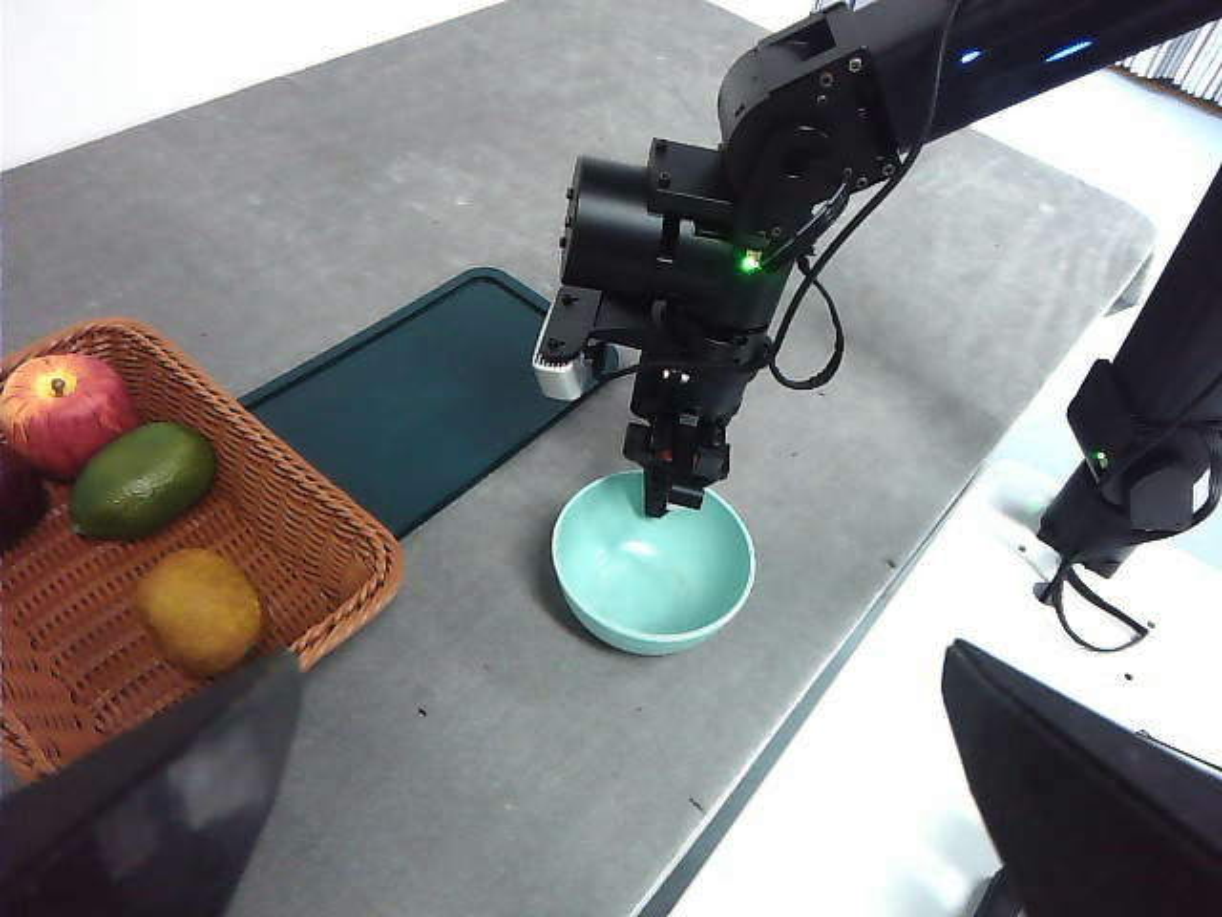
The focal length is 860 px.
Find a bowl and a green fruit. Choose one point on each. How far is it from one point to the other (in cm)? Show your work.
Bowl: at (653, 566), depth ≈ 55.8 cm
Green fruit: at (140, 480), depth ≈ 49.4 cm
Gap across the image ≈ 29.9 cm
Depth gap = 55.8 - 49.4 = 6.4 cm
Straight-line distance = √(gap across the image² + depth gap²) = √(29.9² + 6.4²) = 30.6 cm
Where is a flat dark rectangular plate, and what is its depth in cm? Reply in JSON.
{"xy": [411, 392], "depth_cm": 63.8}
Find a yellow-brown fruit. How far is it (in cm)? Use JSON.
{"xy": [201, 608], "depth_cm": 45.0}
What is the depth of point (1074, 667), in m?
0.55
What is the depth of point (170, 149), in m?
0.80
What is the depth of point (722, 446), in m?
0.50
